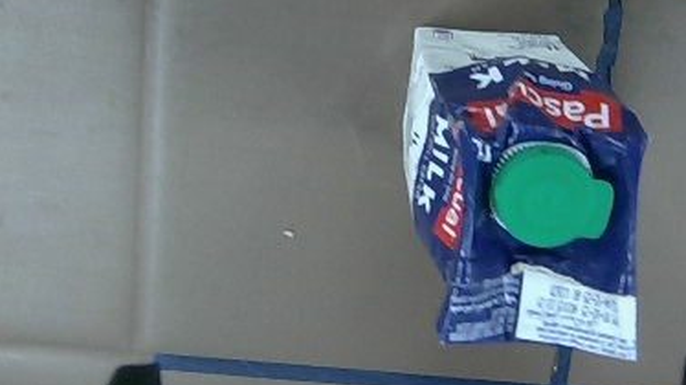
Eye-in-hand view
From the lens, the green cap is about 10.2 in away.
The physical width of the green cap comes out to 1.5 in.
